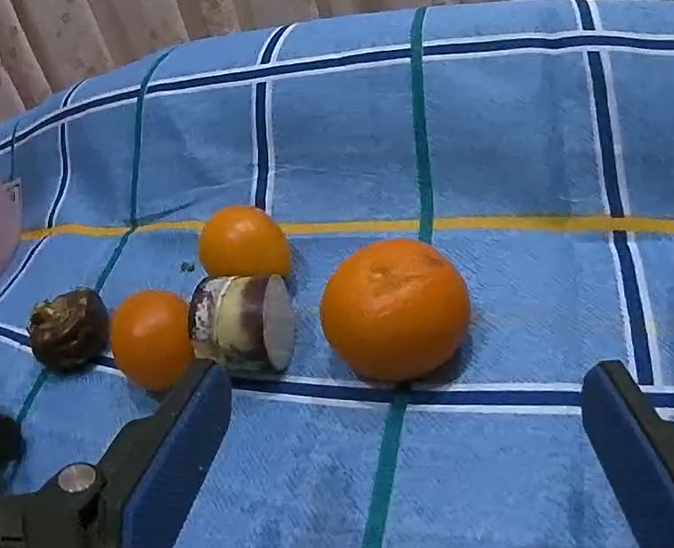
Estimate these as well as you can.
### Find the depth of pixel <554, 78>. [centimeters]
20 cm, roughly.

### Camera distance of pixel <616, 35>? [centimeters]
I'd say 19 cm.

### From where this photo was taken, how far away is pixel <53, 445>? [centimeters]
The camera is 19 cm from pixel <53, 445>.

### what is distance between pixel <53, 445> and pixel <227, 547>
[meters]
Close to 0.09 m.

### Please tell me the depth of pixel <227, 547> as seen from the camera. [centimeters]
Depth: 15 cm.

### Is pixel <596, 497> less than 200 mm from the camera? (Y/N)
Y

